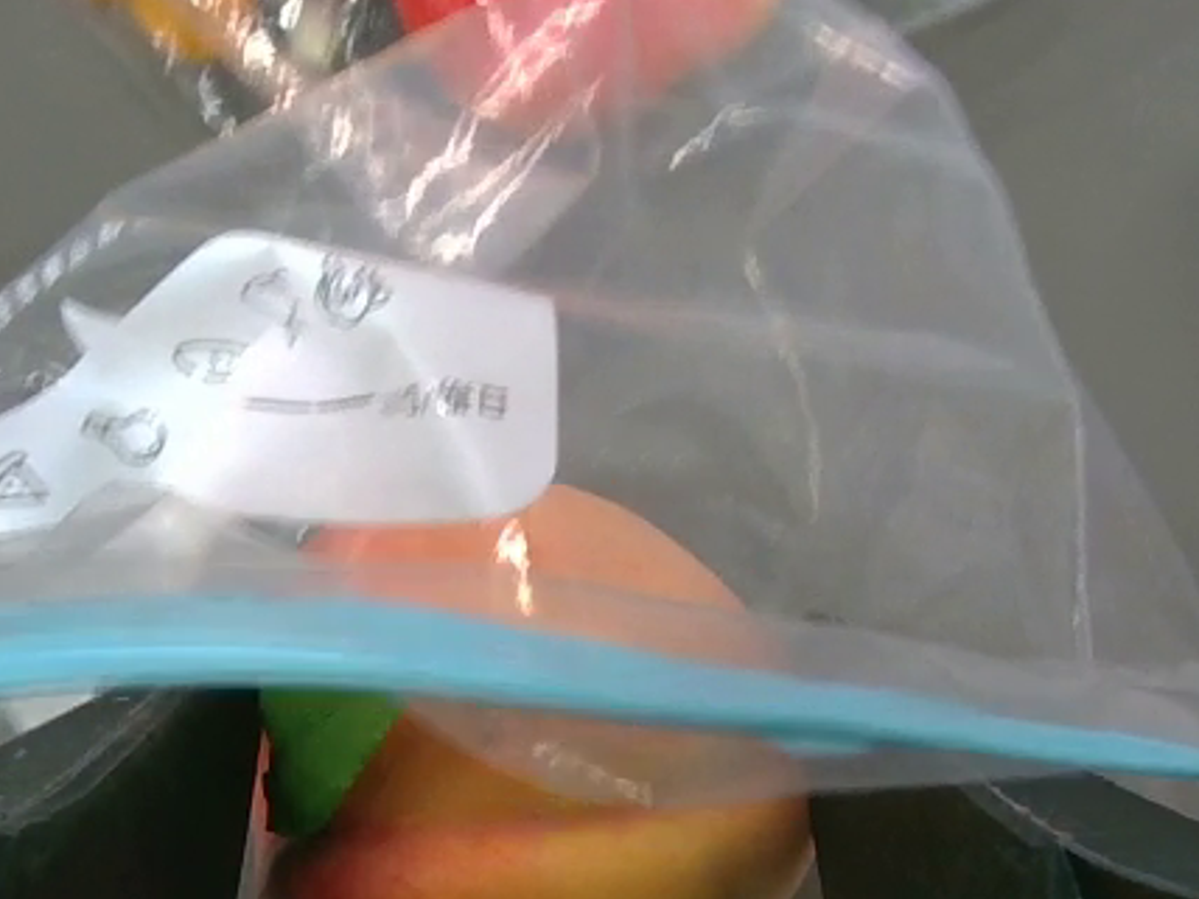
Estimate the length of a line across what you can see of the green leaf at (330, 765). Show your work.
True size ≈ 1.3 cm
Edges: (330, 693), (330, 816)
Size in the image = 816 − 693 = 123 px
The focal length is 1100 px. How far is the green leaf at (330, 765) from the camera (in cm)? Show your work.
Depth = focal length × true size / size in the image = 1100 × 1.3 / 123 = 11.6 cm
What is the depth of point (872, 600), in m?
0.191
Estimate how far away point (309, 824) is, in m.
0.117
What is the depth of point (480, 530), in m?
0.126
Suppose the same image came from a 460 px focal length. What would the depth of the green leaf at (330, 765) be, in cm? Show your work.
Depth = focal length × true size / size in the image = 460 × 1.3 / 123 = 4.9 cm
